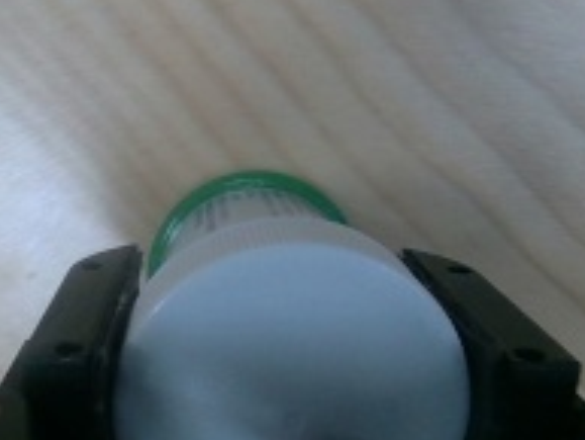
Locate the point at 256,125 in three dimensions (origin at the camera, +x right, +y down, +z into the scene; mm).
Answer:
(-7, -17, 119)

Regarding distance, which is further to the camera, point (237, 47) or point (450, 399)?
point (237, 47)

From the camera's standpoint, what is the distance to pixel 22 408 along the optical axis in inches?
2.64

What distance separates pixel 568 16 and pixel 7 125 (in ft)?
0.325

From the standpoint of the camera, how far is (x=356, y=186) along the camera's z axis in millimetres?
124

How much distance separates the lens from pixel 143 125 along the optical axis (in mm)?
117

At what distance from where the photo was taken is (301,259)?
75mm

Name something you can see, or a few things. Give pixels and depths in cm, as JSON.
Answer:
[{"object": "green-banded jar", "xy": [289, 396], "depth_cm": 7.6}]

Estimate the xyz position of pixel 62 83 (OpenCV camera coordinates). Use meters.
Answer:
(-0.040, -0.024, 0.113)

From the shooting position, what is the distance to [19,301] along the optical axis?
12.0cm

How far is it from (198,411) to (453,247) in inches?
2.77

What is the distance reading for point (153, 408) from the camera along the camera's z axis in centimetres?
7.4

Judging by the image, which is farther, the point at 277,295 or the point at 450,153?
the point at 450,153

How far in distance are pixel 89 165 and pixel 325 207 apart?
44mm

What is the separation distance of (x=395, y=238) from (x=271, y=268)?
5.8cm

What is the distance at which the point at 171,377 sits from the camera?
74 mm

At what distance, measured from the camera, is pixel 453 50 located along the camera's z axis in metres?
0.121
